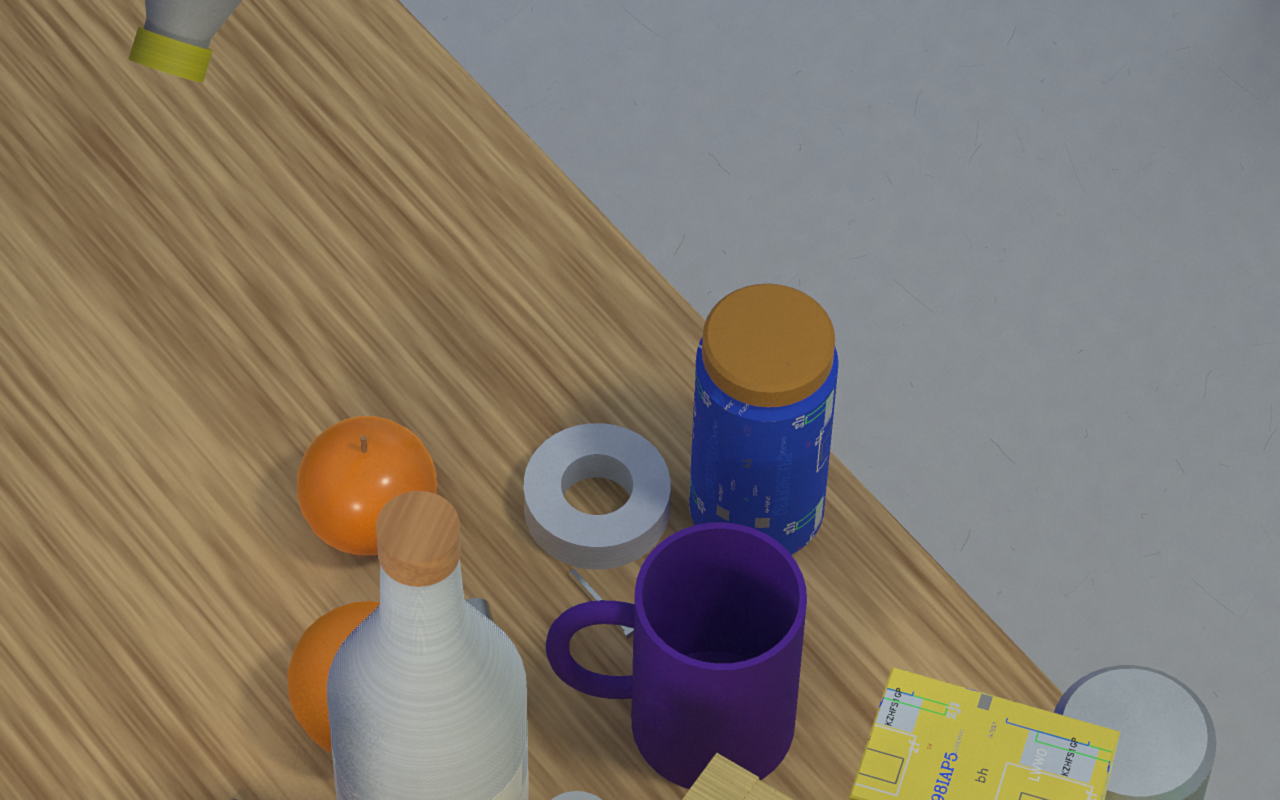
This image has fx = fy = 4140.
From the viewpoint of this photo, the spot at pixel (1028, 559) is 2.67 metres away.
Along the camera's viewing axis, the mug near (709, 619) is 1.77 metres out.
In camera coordinates, the bottle near (426, 676) has a depth of 1.53 metres.
Seen from the camera, the jar near (764, 413) lies at a depth of 1.72 metres.
The z-distance from the camera to the spot at pixel (366, 773) is 1.56 metres.
